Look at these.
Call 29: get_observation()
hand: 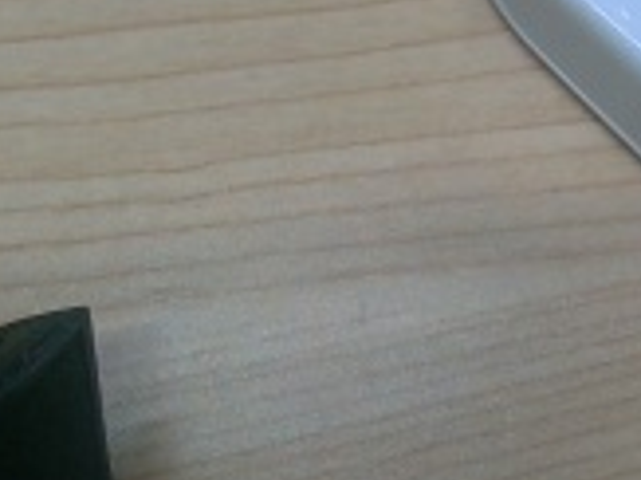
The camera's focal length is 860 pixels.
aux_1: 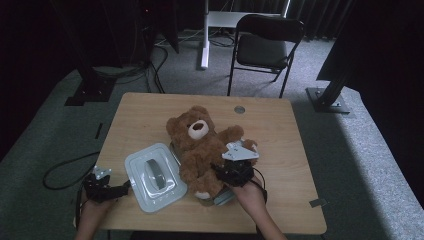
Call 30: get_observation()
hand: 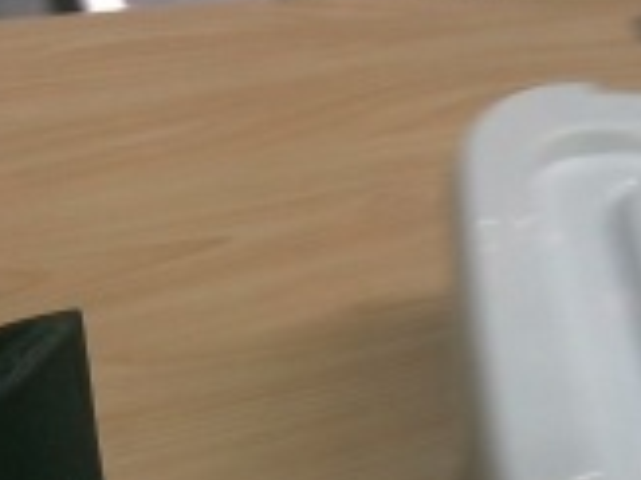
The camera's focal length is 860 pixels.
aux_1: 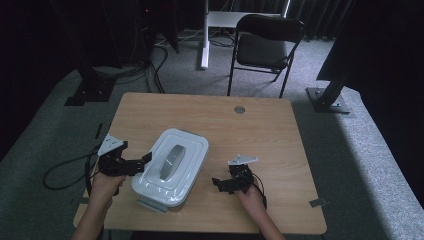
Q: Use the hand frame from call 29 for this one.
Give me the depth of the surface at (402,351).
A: 0.106 m
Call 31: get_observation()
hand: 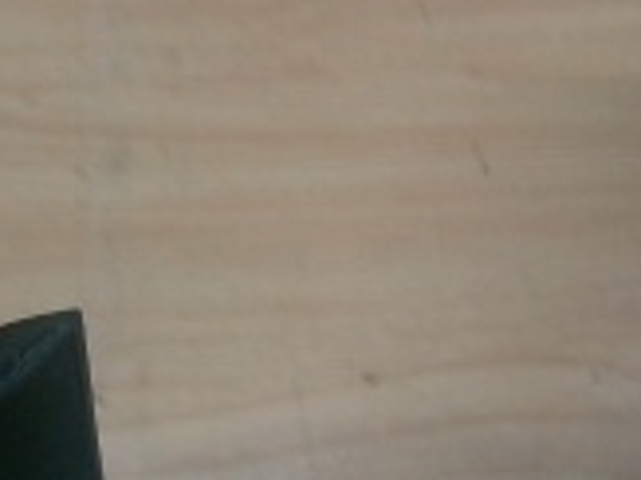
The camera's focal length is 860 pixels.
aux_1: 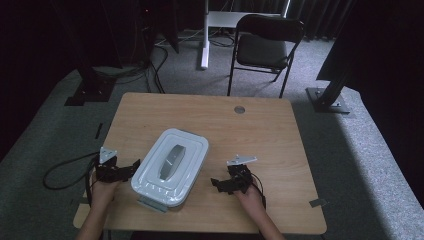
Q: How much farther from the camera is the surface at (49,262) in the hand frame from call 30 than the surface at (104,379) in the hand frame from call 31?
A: 0.179 m
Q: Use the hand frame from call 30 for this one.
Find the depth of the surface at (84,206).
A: 0.384 m
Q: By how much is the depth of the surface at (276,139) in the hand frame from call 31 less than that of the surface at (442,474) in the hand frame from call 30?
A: 0.061 m
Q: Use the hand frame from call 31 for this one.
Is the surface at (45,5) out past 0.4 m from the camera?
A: No
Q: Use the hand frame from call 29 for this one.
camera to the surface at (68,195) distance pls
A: 0.124 m
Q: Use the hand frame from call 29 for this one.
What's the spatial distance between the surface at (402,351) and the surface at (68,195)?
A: 0.052 m
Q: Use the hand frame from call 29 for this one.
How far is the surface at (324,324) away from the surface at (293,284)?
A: 0.007 m
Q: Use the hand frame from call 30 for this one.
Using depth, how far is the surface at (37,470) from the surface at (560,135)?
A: 0.152 m
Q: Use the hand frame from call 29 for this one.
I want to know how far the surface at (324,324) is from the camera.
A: 0.110 m
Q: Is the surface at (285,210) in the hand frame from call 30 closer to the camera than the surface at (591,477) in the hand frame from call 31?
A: No
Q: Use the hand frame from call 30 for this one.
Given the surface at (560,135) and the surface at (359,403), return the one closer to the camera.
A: The surface at (560,135)
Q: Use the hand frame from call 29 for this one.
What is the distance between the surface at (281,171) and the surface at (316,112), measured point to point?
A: 0.011 m
